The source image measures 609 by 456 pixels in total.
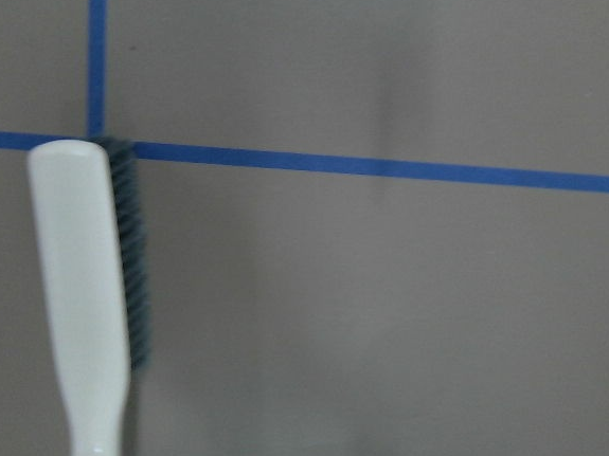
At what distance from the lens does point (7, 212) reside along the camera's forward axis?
0.965ft

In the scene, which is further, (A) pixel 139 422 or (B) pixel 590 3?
(A) pixel 139 422

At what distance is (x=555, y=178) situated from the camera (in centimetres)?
28.8

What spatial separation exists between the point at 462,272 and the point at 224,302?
148 millimetres

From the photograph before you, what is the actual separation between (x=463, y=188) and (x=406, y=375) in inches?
4.86

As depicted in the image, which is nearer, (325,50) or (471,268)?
(325,50)

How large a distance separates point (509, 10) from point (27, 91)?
0.902ft

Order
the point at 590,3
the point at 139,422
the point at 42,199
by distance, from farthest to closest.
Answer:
the point at 139,422 → the point at 590,3 → the point at 42,199

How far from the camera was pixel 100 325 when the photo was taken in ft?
0.874

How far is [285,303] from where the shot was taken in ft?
0.998

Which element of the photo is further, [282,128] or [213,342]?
[213,342]

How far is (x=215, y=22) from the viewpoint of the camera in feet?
0.897

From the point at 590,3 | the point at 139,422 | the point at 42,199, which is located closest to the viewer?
the point at 42,199

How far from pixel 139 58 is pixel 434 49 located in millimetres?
166

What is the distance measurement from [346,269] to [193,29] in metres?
0.164

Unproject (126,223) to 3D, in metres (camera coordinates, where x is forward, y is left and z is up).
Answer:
(0.292, 0.106, 0.002)

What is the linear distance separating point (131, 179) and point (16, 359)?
0.142 metres

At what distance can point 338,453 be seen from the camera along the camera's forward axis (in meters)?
0.324

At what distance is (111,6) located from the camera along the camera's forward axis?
0.272 metres

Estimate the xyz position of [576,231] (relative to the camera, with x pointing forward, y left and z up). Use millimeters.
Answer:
(294, -165, -2)

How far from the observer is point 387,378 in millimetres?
313

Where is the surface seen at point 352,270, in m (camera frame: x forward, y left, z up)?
(0.300, -0.029, -0.026)

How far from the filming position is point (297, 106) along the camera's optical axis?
28.2 centimetres
